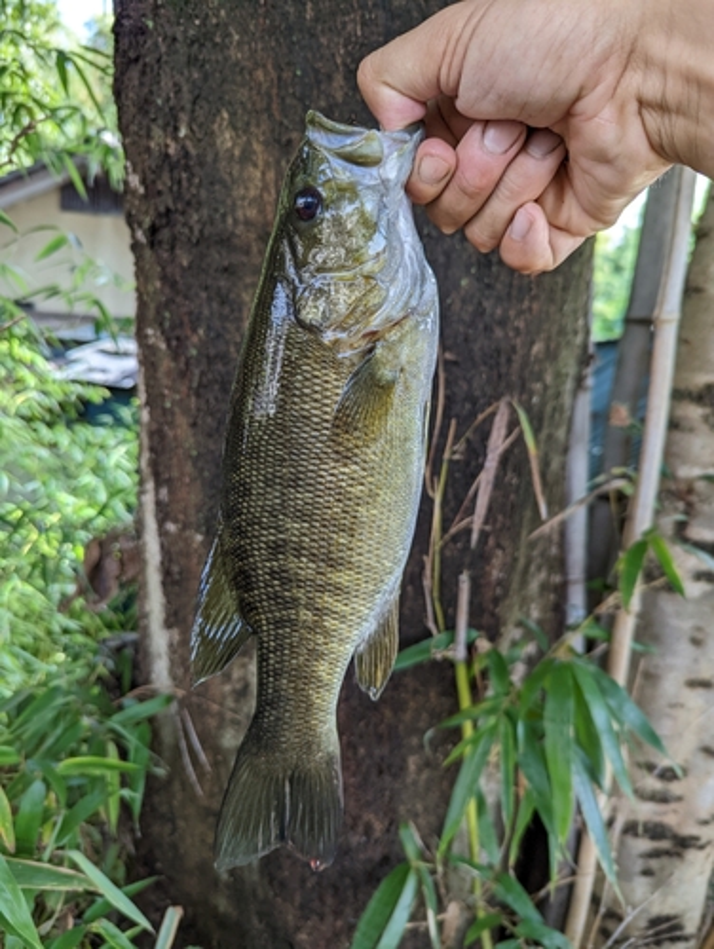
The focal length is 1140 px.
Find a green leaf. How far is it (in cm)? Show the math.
Location: (561, 746)
Opposite edges: (559, 663), (563, 841)
Apparent size = sqrt((563 - 559)**2 + (841 - 663)**2) = 178 px
True size ~ 9.0 cm
Distance = focal length * true size / apparent size = 1140 * 9.0 / 178 = 57.6 cm
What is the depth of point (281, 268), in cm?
43.5
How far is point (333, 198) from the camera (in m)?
0.432
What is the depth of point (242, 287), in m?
0.598
